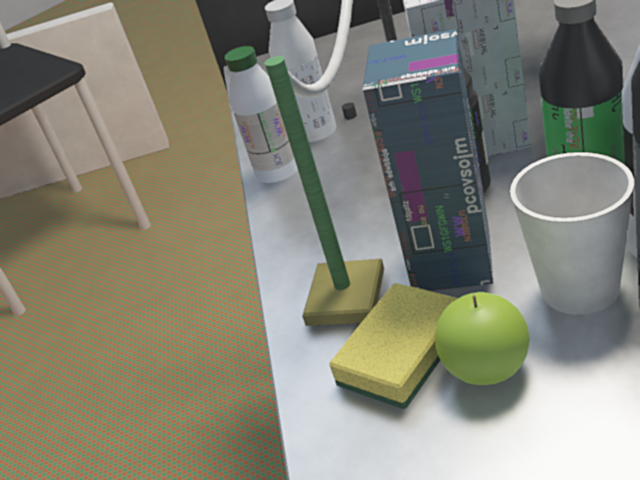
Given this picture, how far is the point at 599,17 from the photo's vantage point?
1015mm

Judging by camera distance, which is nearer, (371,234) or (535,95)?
(371,234)

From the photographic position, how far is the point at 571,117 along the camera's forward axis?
2.153 ft

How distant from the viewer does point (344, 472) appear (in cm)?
56.9

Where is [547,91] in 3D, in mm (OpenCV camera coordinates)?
(178, -116, 659)

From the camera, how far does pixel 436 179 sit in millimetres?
627

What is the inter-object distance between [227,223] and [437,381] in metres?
1.54

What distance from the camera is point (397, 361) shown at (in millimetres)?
604

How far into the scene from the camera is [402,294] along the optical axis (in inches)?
26.03

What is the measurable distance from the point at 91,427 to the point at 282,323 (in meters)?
1.07

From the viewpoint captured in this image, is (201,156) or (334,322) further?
(201,156)

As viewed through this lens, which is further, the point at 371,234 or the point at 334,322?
the point at 371,234

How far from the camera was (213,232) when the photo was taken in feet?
6.88

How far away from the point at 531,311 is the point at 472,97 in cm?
20.1

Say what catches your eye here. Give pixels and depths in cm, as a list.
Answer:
- bottle [581, 86]: 63.7 cm

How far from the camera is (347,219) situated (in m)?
0.81

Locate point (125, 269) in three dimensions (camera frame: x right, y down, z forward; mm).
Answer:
(-477, 72, 2063)

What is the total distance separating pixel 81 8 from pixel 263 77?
3354mm
